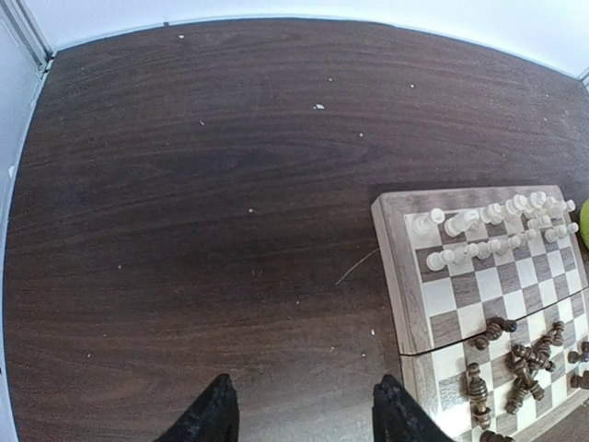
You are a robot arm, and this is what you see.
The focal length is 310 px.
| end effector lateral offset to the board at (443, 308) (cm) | 11.9 right |
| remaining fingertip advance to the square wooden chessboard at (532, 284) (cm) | 15.9 |
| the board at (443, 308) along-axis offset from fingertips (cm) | 13.4 |
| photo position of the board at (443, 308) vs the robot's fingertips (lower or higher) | higher |
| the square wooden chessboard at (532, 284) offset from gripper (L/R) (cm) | 24.3 right |
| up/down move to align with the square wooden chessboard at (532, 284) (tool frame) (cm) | 7.7 down |
